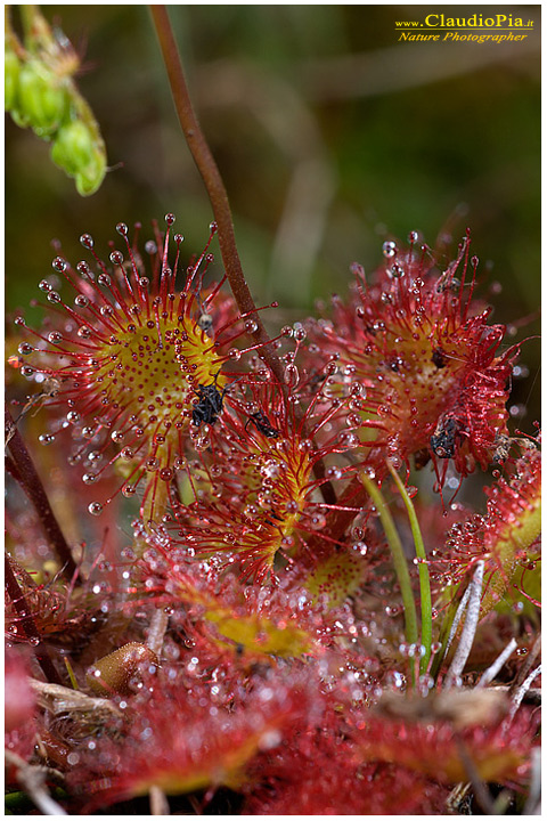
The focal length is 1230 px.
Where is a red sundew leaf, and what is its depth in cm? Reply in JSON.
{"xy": [130, 363], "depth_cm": 7.0}
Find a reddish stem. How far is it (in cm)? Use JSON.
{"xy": [219, 208], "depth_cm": 6.8}
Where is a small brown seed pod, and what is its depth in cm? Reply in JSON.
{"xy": [121, 669], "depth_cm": 6.7}
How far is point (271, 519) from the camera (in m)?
0.07
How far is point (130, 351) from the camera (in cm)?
7.0
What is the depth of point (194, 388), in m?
0.07
